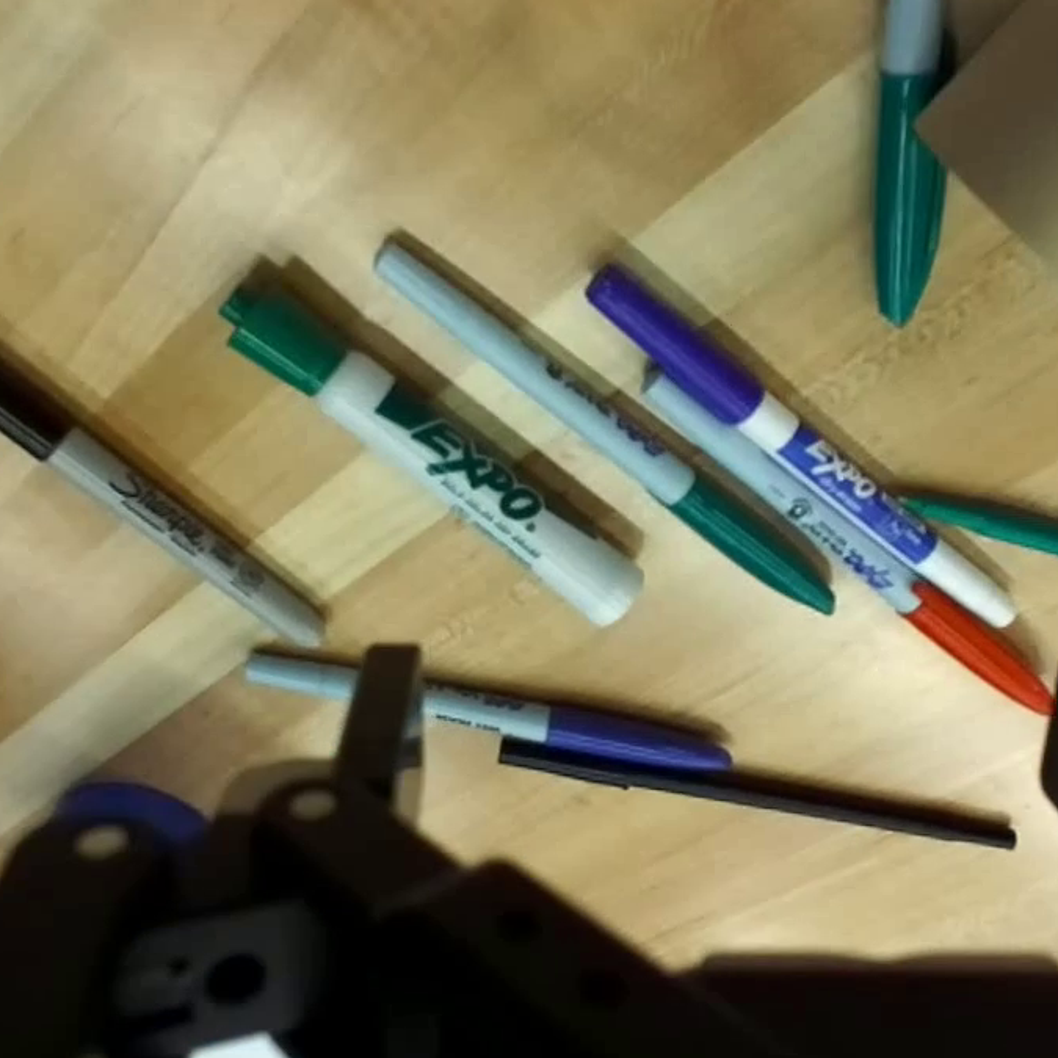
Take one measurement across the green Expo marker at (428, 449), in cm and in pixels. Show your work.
Physical size ≈ 12.1 cm
Opposite edges: (229, 297), (630, 603)
Size in pixels = √((630 - 229)² + (603 - 297)²) = 504 px
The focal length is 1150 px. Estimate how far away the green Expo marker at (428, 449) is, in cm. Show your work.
Distance from the camera = focal length × physical size / size in pixels = 1150 × 12.1 / 504 = 27.6 cm
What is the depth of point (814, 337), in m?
0.263
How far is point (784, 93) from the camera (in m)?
0.234
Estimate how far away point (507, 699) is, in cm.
33.1
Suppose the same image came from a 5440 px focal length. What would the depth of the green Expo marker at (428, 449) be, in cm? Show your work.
Distance from the camera = focal length × physical size / size in pixels = 5440 × 12.1 / 504 = 130.6 cm
